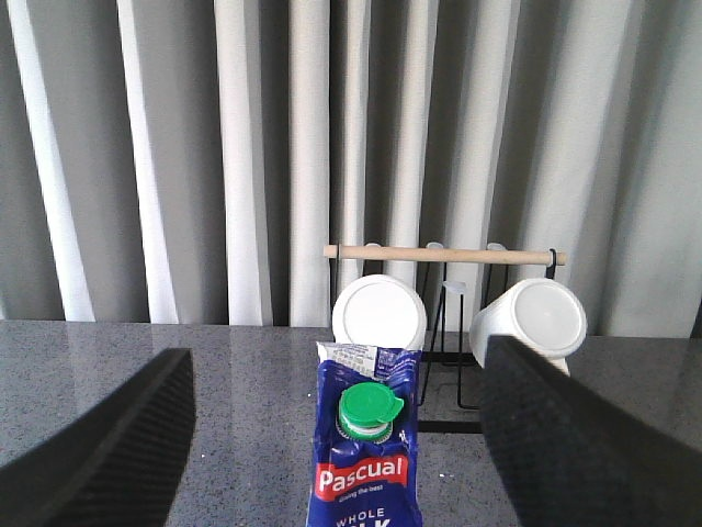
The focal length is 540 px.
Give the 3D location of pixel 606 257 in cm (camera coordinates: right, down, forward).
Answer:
(35.0, 2.5, 74.5)

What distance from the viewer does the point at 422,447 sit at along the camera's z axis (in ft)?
1.763

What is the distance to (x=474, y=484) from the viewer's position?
1.633ft

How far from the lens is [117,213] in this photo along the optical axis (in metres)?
0.696

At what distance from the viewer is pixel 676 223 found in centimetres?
69.6

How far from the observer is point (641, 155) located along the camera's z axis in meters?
0.685

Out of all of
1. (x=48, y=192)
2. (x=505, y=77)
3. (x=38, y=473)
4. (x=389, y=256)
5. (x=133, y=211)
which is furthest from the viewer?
(x=133, y=211)

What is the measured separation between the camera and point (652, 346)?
0.731 meters

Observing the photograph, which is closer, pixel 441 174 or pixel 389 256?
pixel 389 256

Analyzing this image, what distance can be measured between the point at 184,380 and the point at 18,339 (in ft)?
2.331

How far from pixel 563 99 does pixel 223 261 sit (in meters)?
0.473

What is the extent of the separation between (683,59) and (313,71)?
431 millimetres

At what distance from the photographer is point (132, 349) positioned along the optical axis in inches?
26.59

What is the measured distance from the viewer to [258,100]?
61.4 cm

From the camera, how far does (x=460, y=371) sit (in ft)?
2.080

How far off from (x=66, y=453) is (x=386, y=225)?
2.002ft

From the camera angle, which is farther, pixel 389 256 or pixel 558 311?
pixel 389 256

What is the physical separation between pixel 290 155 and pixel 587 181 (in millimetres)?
362

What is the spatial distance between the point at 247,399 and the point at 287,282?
6.94 inches

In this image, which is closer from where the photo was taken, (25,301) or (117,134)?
(117,134)

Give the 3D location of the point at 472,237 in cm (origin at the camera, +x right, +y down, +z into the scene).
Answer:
(15.3, -0.2, 68.4)

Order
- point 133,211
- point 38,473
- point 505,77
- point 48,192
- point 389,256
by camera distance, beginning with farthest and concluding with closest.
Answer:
point 133,211 > point 48,192 > point 505,77 > point 389,256 > point 38,473

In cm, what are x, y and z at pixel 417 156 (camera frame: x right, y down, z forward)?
(7.6, -9.6, 62.5)
